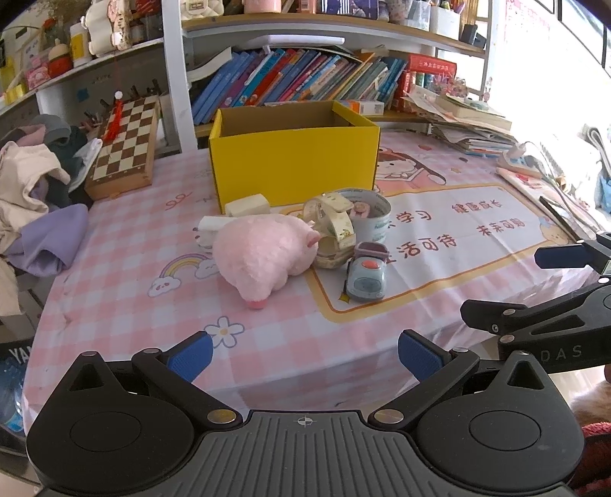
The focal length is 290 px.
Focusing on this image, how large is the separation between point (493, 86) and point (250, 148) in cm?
90.8

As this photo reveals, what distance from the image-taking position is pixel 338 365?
238mm

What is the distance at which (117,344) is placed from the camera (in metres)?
0.239

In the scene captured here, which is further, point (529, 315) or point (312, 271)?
point (312, 271)

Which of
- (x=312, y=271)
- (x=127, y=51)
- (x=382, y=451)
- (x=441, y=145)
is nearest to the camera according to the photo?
(x=382, y=451)

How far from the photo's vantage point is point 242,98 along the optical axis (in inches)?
25.30

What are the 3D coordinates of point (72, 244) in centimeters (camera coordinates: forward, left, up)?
(32.3, 35.4, 2.8)

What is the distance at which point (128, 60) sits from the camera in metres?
0.592

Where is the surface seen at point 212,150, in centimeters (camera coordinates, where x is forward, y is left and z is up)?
(33.4, 12.2, 14.6)

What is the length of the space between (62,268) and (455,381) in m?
0.484

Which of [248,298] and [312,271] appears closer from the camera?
[248,298]

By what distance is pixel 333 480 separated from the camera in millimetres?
41

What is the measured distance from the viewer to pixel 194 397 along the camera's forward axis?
0.067 metres

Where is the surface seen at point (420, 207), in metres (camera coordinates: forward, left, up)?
(0.425, -0.182, 0.091)

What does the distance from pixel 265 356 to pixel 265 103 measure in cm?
65.8

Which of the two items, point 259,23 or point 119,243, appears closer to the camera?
point 119,243

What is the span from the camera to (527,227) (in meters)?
0.400

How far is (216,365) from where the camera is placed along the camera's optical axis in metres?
0.232

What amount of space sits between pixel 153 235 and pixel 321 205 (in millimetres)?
256

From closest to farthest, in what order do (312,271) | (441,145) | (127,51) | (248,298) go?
(248,298) → (312,271) → (127,51) → (441,145)

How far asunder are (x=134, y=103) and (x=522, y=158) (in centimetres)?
101.2

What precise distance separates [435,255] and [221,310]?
0.265m

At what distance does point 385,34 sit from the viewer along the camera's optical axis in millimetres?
631
